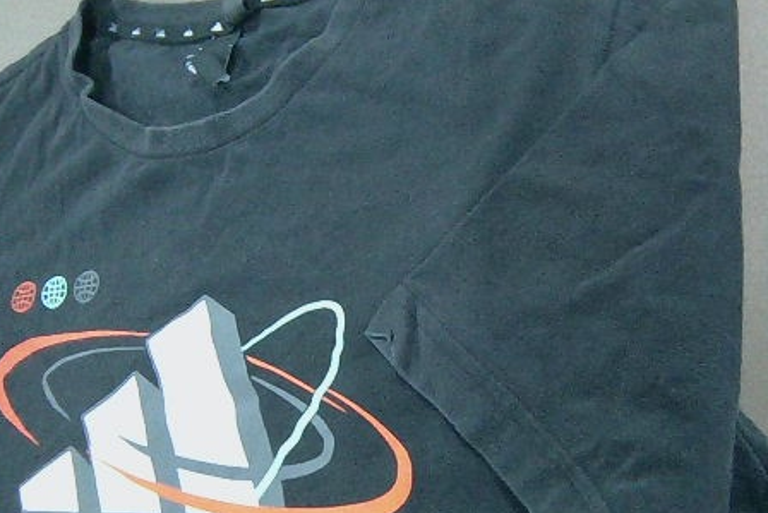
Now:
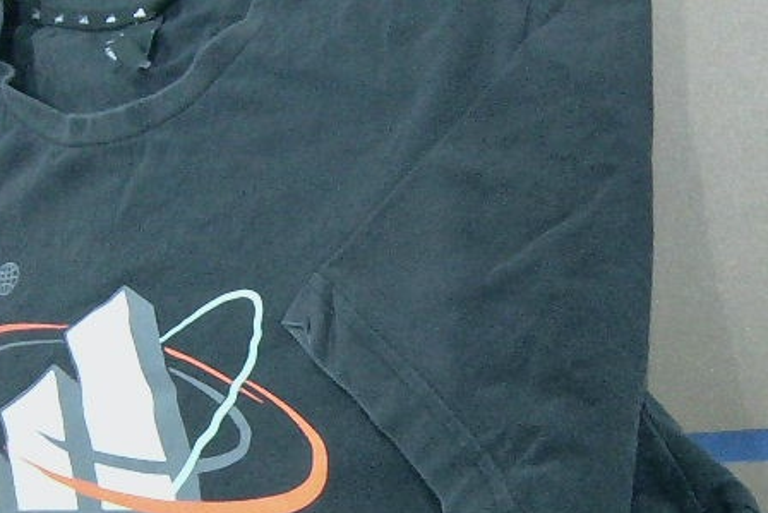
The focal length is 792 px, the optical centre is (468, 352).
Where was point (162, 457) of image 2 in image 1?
[244, 463]
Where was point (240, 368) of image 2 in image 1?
[323, 377]
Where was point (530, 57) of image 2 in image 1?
[614, 74]
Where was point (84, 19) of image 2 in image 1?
[161, 33]
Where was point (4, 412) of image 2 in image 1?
[86, 417]
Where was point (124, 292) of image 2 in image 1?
[205, 301]
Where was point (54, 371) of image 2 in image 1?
[135, 377]
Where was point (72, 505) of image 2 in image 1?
[155, 509]
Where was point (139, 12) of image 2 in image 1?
[216, 27]
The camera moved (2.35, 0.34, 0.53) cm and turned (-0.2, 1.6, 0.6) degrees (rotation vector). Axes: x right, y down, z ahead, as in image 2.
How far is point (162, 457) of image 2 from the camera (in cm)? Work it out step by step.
Same point in image 1: (244, 463)
Lens distortion: small
With the camera's turn undone = (244, 463) rotated by (0.2, -1.6, -0.6) degrees = (221, 464)
Disparity in x = 221 - 162 = 59 px
Pixels from centre = 221 - 468 = -247 px
Depth = (focal length × move right - pixels from centre × move ahead) / disparity = (792 × 2.35 - (-247) × 0.53) / 59 = (1861.2 - (-130.91)) / 59 = 1992.11 / 59 = 33.8 cm
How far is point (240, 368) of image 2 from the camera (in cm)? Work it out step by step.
Same point in image 1: (323, 377)
Lens distortion: small
With the camera's turn undone = (323, 377) rotated by (0.2, -1.6, -0.6) degrees = (300, 376)
Disparity in x = 300 - 240 = 60 px
Pixels from centre = 300 - 468 = -168 px
Depth = (focal length × move right - pixels from centre × move ahead) / disparity = (792 × 2.35 - (-168) × 0.53) / 60 = (1861.2 - (-89.04)) / 60 = 1950.24 / 60 = 32.5 cm
